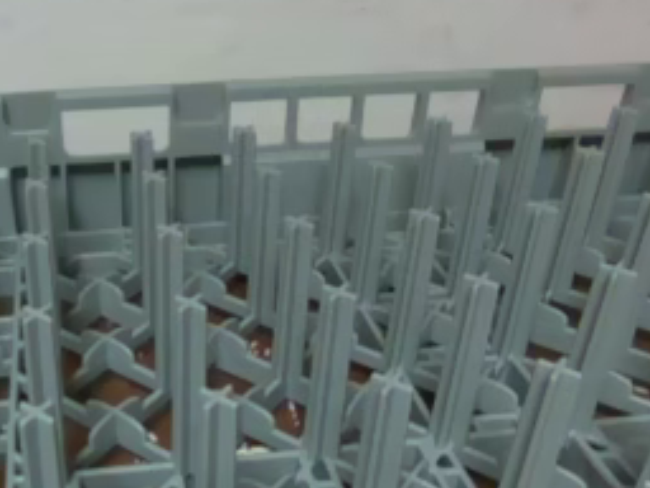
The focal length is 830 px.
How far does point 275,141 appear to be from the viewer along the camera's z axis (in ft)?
1.620

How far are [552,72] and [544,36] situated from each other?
141 mm

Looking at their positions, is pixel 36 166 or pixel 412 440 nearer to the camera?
pixel 412 440

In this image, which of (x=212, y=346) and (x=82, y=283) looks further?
(x=82, y=283)

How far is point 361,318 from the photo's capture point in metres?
0.414

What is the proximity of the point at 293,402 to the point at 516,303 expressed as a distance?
0.117 metres

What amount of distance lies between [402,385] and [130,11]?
39.5cm

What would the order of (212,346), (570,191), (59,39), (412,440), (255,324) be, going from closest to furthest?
(412,440) < (212,346) < (255,324) < (570,191) < (59,39)

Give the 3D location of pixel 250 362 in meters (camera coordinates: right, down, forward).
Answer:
(-0.035, 0.054, 0.373)

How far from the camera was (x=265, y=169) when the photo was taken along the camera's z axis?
0.483 m

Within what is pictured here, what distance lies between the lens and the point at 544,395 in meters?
0.267

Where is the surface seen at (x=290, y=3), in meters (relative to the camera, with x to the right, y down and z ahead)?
(-0.026, -0.164, 0.582)

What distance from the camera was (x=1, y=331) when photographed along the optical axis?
38.3 cm

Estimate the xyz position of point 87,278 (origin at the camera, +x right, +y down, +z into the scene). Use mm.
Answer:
(-128, 18, 431)

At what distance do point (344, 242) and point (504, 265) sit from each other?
8.5 cm

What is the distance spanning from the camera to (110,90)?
17.69 inches

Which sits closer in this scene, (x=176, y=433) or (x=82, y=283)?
(x=176, y=433)

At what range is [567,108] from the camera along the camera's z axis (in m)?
0.592

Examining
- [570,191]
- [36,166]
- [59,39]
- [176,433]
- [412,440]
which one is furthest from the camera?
[59,39]

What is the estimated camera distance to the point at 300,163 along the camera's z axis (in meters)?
0.483

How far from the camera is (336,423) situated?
0.323 meters

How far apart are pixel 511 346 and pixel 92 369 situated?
0.640 ft

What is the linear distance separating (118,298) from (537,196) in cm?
26.3
